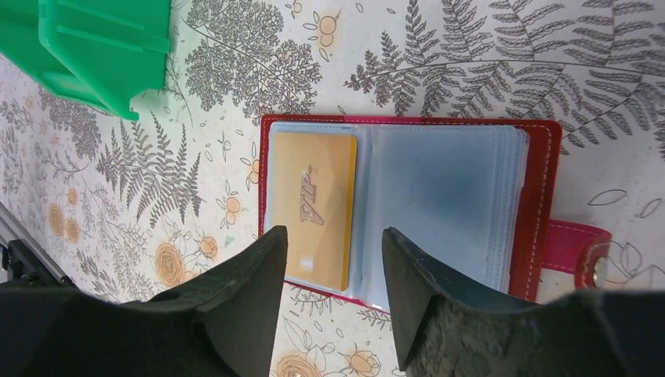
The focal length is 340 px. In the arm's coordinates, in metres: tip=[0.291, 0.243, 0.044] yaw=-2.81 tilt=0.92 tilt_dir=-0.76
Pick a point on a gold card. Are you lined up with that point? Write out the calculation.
Gold card: at (312, 164)
Spot straight below the gripper: (366, 222)
Error right in the picture ≈ -0.033 m
Error up in the picture ≈ 0.030 m
Picture right, in the arm's axes = (cos(yaw), sin(yaw)) = (cos(-2.81), sin(-2.81)) = (-0.946, -0.326)
Picture up, in the arm's axes = (-sin(yaw), cos(yaw)) = (0.326, -0.946)
Move = error right × picture right + error up × picture up = -0.033 × (-0.946, -0.326) + 0.030 × (0.326, -0.946) = (0.041, -0.018) m
New position = tip + move = (0.291, 0.243) + (0.041, -0.018) = (0.332, 0.225) m
Distance to move = √(0.041² + (-0.018)²) = 0.045 m
Lined up (within 0.02 m)? 0.045 ≥ 0.02, so no
